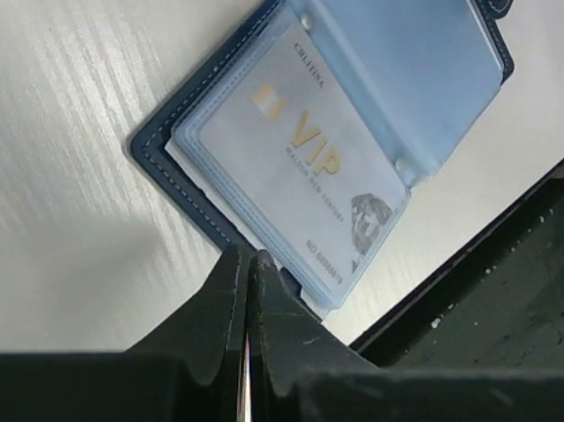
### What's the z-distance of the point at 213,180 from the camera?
16.8 centimetres

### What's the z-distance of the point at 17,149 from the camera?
13.8 centimetres

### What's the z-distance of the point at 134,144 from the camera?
15.7 centimetres

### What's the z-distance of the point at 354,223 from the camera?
20.4 centimetres

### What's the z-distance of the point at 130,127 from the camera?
15.7 centimetres

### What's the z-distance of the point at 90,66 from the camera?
14.7 centimetres

